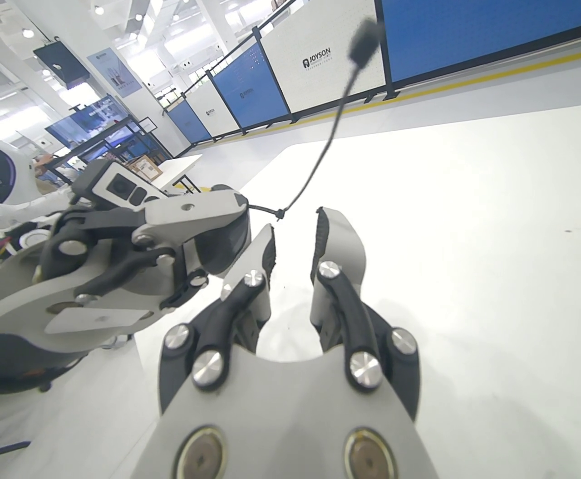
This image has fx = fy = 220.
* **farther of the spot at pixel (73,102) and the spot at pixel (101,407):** spot at pixel (73,102)
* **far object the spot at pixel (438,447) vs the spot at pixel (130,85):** spot at pixel (130,85)
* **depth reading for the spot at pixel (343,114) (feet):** 6.9
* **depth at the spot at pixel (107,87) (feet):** 10.6
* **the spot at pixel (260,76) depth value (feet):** 8.2
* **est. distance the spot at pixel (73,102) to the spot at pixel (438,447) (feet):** 18.4
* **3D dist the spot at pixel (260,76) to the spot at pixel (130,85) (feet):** 8.6
